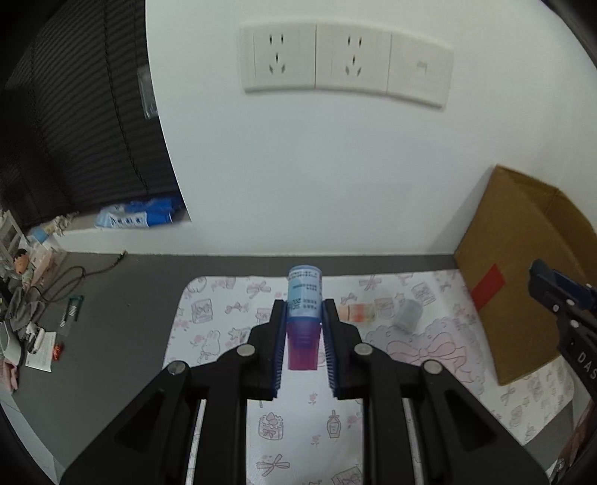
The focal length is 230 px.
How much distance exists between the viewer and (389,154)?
10.79 inches

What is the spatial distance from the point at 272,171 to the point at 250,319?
0.217m

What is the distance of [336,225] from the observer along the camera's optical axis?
14.51 inches

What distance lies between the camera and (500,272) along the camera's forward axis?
0.261 m

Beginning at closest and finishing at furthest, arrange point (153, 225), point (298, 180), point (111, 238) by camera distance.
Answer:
point (298, 180) < point (153, 225) < point (111, 238)

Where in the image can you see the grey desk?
(112,328)

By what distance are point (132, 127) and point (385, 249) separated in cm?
50.1

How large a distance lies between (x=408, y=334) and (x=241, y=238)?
316 mm

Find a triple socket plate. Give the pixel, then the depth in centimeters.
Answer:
(347,62), 18.7 centimeters

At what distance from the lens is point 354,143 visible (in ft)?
0.870

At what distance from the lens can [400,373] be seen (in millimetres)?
64

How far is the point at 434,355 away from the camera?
0.899 feet

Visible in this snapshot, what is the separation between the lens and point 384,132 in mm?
252

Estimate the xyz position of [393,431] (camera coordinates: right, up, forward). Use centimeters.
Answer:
(2.2, -4.5, 3.9)

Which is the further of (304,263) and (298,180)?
(304,263)

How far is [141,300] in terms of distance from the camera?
340 mm

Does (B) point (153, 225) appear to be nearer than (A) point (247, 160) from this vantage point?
No

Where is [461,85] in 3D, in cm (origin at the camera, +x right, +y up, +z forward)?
(20.2, 20.7, 18.6)

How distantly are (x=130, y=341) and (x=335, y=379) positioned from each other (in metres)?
0.392
